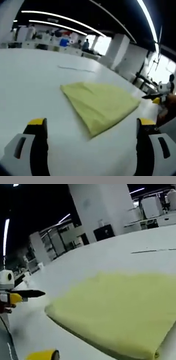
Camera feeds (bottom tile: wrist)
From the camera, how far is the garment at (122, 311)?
24.4 cm
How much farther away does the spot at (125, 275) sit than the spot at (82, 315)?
8.7 cm
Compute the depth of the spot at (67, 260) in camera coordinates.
125.6 cm
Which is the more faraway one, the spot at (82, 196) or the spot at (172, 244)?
the spot at (82, 196)
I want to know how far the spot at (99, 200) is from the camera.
283.9 cm
